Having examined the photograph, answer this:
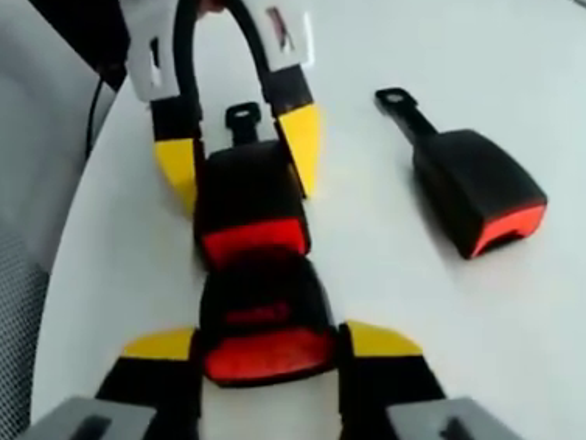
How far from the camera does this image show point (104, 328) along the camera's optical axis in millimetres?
140

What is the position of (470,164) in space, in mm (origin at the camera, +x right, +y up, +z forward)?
(89, 25, 146)

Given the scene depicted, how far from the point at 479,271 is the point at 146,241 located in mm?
177

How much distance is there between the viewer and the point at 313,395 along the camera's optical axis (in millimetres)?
117

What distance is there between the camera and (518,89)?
23.9cm

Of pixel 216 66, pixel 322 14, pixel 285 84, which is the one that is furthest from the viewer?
pixel 322 14

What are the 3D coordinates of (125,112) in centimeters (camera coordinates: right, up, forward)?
(-16.3, 10.3, 27.9)

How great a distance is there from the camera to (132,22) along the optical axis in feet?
0.437

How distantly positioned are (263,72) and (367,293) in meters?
0.117

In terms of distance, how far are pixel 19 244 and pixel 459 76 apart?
0.390m

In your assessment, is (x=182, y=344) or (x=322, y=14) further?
(x=322, y=14)

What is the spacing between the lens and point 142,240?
0.175 meters

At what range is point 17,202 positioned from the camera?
182mm

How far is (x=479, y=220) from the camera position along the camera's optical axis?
12.6 cm

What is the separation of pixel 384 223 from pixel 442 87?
16.1 cm

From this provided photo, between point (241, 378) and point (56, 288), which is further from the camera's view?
point (56, 288)

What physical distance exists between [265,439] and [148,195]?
0.160m

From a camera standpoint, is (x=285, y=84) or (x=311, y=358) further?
(x=285, y=84)

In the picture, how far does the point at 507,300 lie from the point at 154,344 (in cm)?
14.8

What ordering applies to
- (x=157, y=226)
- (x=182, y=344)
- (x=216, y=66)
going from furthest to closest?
(x=216, y=66)
(x=157, y=226)
(x=182, y=344)

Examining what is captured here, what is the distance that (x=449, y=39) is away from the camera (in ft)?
1.044

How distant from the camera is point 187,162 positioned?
159 mm

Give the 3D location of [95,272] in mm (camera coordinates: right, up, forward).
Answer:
(-111, -33, 162)
